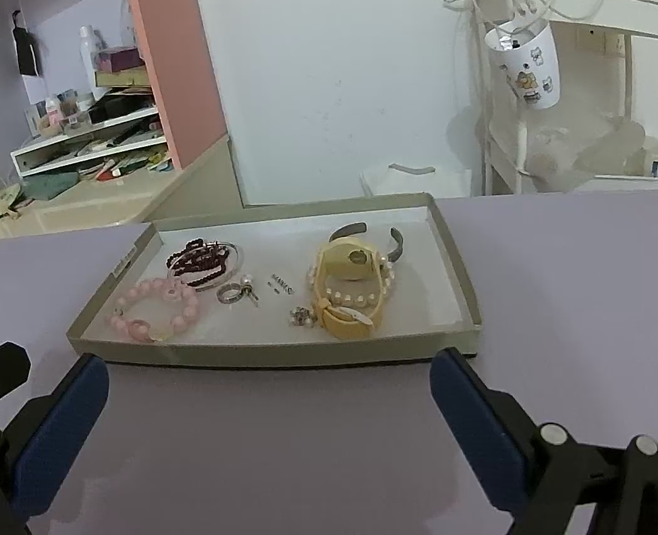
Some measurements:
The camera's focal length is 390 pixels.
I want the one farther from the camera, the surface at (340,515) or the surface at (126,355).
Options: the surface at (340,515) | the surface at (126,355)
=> the surface at (126,355)
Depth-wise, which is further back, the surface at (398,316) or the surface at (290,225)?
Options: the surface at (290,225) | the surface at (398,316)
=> the surface at (290,225)
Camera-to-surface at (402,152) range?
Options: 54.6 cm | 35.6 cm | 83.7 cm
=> 83.7 cm
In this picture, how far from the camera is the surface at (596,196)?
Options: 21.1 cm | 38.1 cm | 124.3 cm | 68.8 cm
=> 38.1 cm
